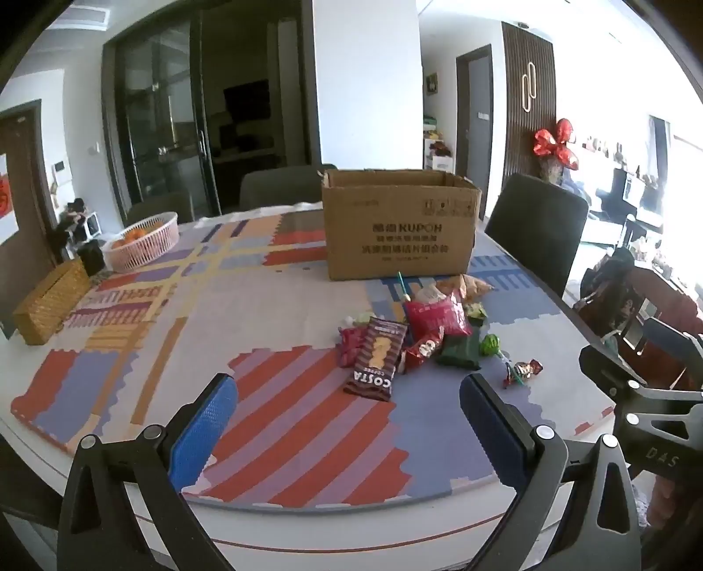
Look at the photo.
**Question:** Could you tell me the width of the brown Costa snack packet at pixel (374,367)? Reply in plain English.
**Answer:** Maybe 3.9 centimetres.

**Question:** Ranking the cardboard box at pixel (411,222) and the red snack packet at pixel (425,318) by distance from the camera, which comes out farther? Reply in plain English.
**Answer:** My answer is the cardboard box.

